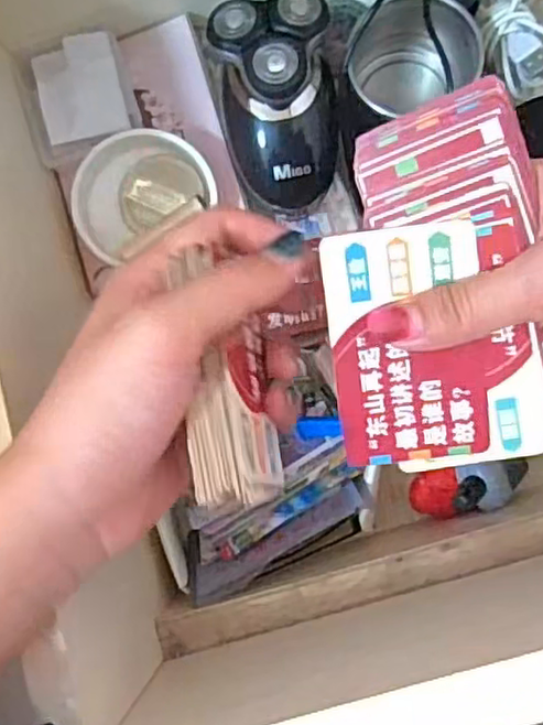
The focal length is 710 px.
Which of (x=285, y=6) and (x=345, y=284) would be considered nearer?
(x=345, y=284)

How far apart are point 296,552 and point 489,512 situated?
9.3 centimetres

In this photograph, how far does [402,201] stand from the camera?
0.776 feet

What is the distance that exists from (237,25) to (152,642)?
0.923 feet

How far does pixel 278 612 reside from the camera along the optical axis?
12.82 inches

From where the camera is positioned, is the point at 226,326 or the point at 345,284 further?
the point at 345,284

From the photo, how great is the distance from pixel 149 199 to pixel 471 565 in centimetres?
23.5

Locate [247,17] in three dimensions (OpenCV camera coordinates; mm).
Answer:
(-11, -157, 321)

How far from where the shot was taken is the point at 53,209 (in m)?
0.36

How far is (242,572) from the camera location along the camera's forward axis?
34.5 centimetres

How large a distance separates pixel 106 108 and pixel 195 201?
6.8 centimetres

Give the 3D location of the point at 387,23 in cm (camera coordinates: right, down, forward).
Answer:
(6.3, -18.4, 38.3)

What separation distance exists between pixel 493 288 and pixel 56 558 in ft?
0.50

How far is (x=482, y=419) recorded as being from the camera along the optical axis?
247mm

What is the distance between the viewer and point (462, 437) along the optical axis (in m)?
0.25

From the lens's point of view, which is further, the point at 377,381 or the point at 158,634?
the point at 158,634

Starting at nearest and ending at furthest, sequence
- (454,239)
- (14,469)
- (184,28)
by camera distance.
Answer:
(14,469) → (454,239) → (184,28)

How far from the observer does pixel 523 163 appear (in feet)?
0.74

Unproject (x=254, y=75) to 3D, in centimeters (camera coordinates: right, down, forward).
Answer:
(-0.7, -13.0, 31.9)

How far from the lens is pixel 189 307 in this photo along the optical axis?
20.9 cm

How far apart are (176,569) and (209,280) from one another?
18.5cm

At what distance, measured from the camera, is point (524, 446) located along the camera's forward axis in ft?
0.81

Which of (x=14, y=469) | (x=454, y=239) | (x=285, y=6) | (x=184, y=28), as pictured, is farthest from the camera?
(x=184, y=28)
